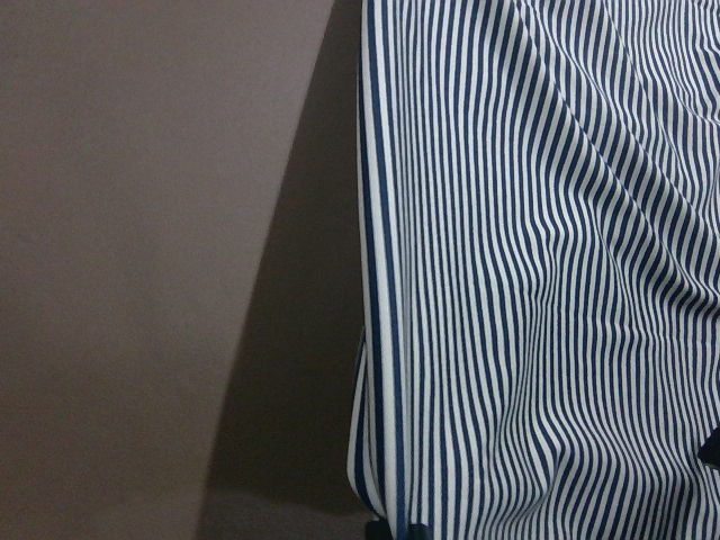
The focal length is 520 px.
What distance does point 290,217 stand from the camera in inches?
8.59

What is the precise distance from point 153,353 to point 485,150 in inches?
6.78

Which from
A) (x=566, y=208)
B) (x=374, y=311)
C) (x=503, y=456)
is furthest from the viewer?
(x=566, y=208)

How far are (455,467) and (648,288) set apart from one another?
0.502 feet

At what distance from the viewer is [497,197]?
0.810 ft

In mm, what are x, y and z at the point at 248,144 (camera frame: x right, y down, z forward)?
(-46, -53, 216)

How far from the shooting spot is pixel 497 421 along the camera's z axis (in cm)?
21.8

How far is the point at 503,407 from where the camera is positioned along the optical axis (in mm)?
222

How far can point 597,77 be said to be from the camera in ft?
0.926

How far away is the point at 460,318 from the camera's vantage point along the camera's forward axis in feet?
0.735

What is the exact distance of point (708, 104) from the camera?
31.1 cm

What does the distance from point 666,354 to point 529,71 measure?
16.3cm

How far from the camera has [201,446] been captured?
0.616ft

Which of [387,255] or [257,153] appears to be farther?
[257,153]

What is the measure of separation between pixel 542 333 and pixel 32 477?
8.21 inches

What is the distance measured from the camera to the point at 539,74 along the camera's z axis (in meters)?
0.262

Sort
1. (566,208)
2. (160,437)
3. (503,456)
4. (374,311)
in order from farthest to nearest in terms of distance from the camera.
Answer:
1. (566,208)
2. (503,456)
3. (160,437)
4. (374,311)

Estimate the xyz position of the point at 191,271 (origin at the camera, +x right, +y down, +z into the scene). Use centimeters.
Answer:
(-6.4, -0.1, 19.8)

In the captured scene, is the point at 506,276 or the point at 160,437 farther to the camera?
the point at 506,276

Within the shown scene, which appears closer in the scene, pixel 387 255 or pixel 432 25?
pixel 387 255

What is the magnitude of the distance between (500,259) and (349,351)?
81 millimetres

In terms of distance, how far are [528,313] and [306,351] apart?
0.338 feet

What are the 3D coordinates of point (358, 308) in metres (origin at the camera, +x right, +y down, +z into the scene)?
(-0.001, 0.015, 0.223)
